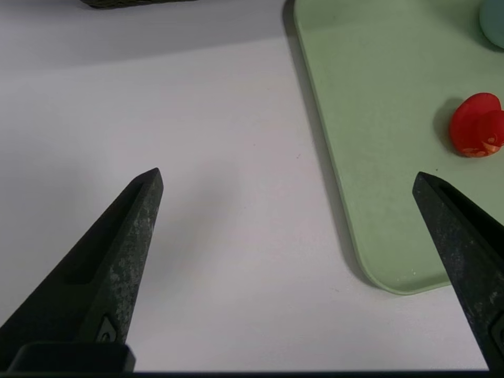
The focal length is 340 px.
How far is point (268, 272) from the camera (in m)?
0.247
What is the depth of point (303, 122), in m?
0.274
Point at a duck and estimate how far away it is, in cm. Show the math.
Location: (483, 125)
Edge pixels: (461, 104), (499, 150)
Size in pixels = sqrt((499 - 461)^2 + (150 - 104)^2) = 60 px
Actual size ≈ 4.6 cm
Depth = focal length * actual size / size in pixels = 340 * 4.6 / 60 = 26.1 cm
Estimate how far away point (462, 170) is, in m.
0.275
